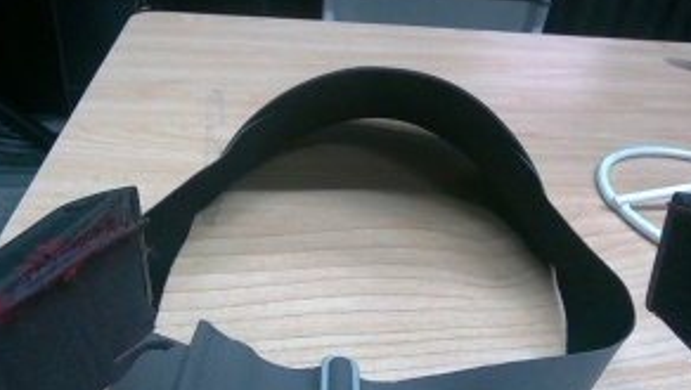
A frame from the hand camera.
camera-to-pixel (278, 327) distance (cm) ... 18.0
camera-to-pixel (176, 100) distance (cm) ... 32.6
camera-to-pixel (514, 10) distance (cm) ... 179.7
